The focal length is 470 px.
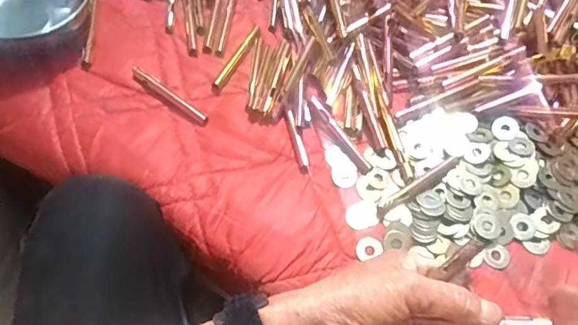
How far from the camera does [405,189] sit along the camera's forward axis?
1.321ft

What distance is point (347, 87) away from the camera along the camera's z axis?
456 millimetres

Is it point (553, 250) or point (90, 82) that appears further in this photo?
point (90, 82)

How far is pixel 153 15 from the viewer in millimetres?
504

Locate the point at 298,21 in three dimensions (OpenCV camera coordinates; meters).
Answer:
(0.010, -0.148, 0.493)

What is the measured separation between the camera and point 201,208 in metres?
0.396

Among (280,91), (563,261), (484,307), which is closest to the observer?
(484,307)

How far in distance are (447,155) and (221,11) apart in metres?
0.278

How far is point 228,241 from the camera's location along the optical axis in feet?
1.269

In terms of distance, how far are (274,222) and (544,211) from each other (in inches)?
9.03

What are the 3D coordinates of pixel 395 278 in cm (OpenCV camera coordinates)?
(6.5, 7.0, 28.6)

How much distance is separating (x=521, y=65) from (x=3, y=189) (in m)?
0.600

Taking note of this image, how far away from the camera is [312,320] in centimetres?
28.0

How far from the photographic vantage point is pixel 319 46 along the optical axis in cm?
45.5

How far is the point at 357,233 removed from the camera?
396 mm

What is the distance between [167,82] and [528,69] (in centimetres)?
34.8

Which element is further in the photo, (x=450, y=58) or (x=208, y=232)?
(x=450, y=58)

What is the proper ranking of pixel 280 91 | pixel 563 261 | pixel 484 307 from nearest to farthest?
1. pixel 484 307
2. pixel 563 261
3. pixel 280 91

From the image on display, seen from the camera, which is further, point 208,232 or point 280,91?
point 280,91

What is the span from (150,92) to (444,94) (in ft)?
0.925

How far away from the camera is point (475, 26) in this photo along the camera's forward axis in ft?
1.538

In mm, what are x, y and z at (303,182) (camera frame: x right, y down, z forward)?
(13, 18, 416)

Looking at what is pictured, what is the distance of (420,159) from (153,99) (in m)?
0.257
